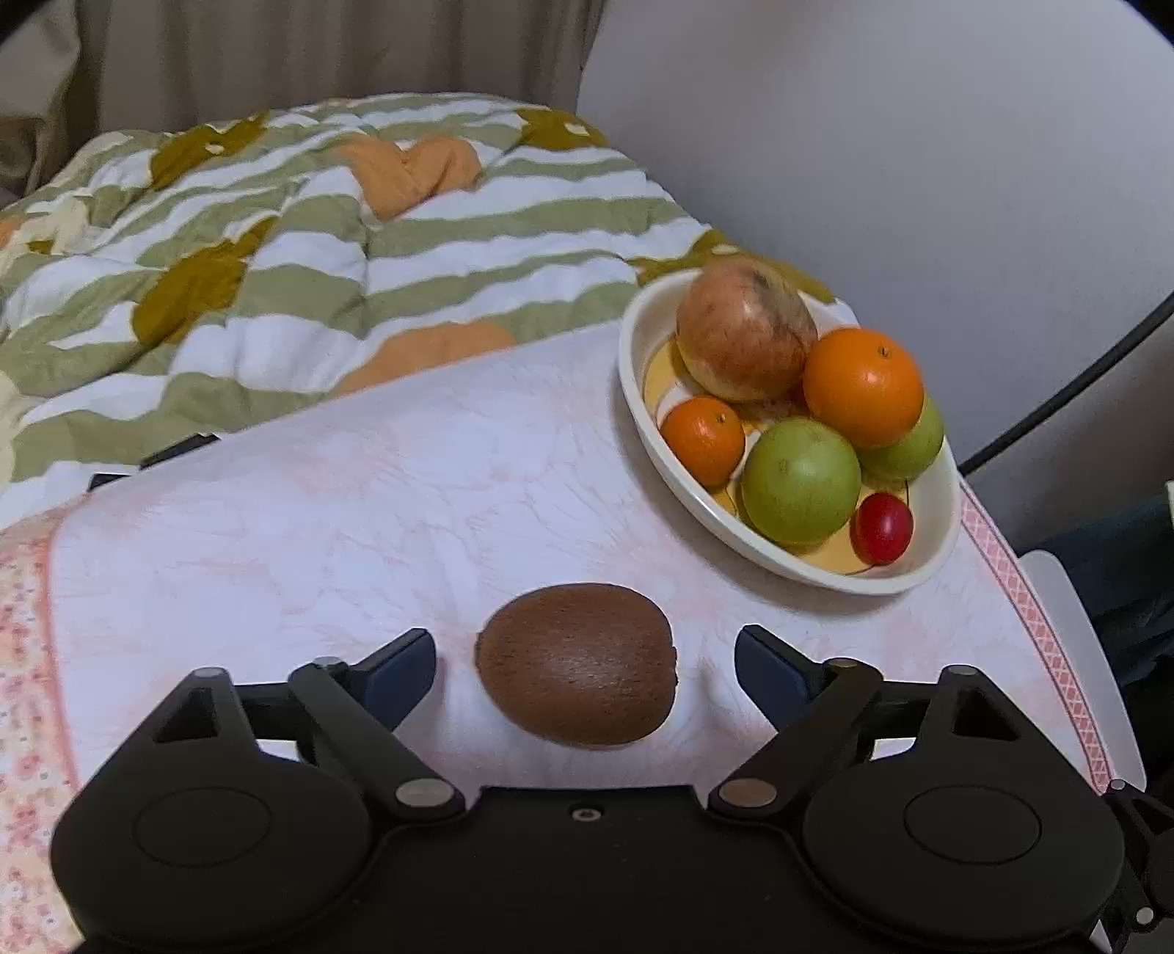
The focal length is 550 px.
[request] From the gripper camera's point of view, where exactly is the brown kiwi? Please answer with x, y, z in centimeters using the axes x right, y down, z forward.
[reply] (-0.3, 4.2, 14.8)
